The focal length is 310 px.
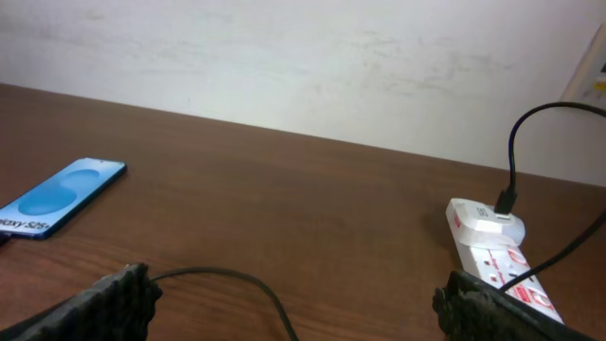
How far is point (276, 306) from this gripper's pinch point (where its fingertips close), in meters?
0.205

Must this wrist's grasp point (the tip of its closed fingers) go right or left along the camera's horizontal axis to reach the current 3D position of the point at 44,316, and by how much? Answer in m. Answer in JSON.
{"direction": "left", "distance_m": 0.051}

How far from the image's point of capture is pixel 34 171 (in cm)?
42.2

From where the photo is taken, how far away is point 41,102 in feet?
2.100

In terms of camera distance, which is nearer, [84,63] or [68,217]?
[68,217]

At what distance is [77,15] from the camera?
0.608 meters

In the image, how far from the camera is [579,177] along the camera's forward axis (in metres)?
0.566

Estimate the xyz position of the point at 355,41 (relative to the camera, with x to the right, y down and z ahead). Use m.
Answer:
(0.096, -0.223, 0.534)

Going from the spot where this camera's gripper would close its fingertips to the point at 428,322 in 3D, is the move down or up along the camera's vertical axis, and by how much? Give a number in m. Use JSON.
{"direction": "down", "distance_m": 0.106}

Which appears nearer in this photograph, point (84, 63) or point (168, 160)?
point (168, 160)

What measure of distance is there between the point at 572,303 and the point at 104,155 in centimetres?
63.3

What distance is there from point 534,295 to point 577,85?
393mm

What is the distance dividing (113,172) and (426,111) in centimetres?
52.5

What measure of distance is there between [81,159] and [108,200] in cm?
11.2

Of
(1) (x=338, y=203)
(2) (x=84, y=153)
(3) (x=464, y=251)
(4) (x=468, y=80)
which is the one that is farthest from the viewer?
(4) (x=468, y=80)

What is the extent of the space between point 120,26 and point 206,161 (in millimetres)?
354

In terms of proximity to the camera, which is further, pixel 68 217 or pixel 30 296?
pixel 68 217

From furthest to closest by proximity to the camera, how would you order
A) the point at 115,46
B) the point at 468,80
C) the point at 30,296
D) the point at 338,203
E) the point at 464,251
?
the point at 115,46
the point at 468,80
the point at 338,203
the point at 464,251
the point at 30,296

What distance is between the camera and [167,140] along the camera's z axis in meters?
0.548

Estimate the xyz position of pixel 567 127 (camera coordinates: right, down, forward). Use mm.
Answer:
(467, -73, 531)

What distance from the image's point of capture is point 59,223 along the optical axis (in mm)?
335

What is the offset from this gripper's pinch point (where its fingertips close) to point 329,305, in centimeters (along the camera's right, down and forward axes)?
(2.7, 9.2, 19.1)

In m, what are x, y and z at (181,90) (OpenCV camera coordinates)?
(-0.249, -0.165, 0.641)

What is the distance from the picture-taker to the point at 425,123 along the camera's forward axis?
57.6cm

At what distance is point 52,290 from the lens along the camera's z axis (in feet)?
0.884

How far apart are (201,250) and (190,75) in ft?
1.378

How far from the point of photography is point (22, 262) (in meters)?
0.292
